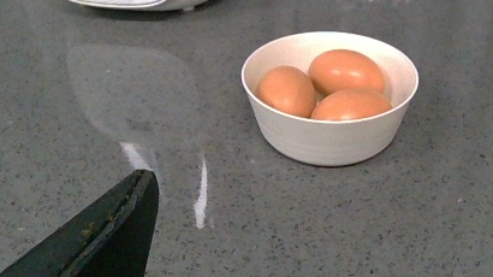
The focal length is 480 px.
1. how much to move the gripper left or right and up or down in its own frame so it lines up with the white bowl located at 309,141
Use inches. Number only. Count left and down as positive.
(+0.2, +4.3)
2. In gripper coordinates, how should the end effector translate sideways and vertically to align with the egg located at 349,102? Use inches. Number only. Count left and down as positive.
(-0.8, +3.7)
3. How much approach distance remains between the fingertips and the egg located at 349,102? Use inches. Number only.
6.8
